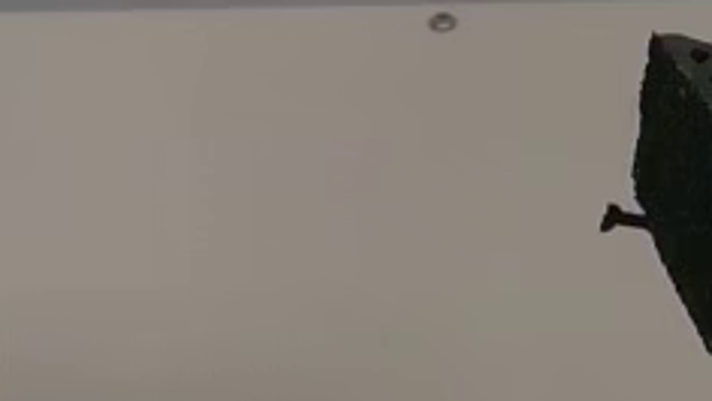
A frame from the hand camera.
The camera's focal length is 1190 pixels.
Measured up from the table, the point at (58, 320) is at 0.0 centimetres.
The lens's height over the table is 35.8 centimetres.
